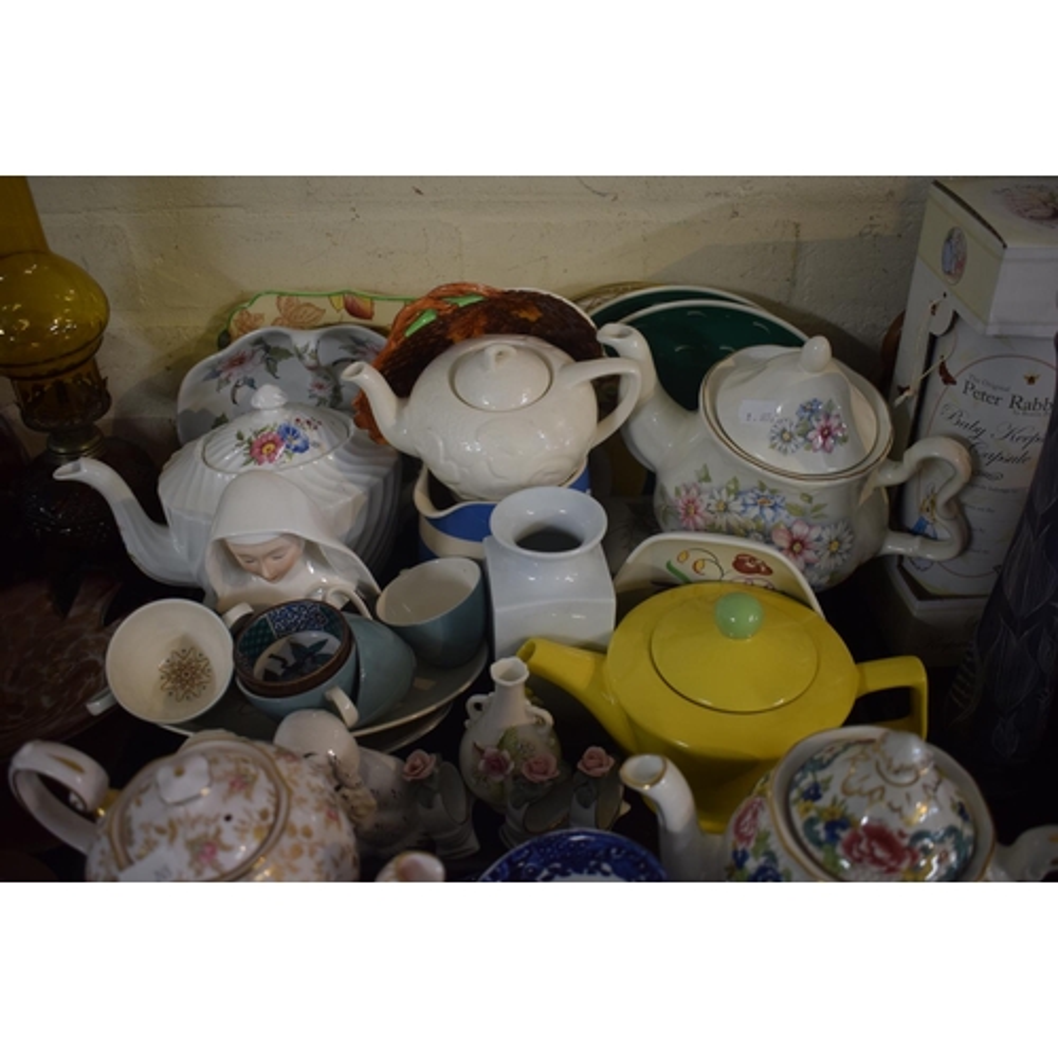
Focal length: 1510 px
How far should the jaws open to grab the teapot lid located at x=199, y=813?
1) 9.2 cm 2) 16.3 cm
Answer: 1
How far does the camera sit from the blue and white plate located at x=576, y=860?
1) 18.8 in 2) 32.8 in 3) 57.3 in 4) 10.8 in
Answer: 2
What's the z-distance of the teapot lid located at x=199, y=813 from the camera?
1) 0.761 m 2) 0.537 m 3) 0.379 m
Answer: 1
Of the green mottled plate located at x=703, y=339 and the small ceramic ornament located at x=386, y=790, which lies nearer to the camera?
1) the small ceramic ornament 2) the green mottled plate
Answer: 1
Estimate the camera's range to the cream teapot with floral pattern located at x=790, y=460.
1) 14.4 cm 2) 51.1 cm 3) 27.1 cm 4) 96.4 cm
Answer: 4
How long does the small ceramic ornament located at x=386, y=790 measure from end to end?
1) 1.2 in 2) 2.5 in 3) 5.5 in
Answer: 3
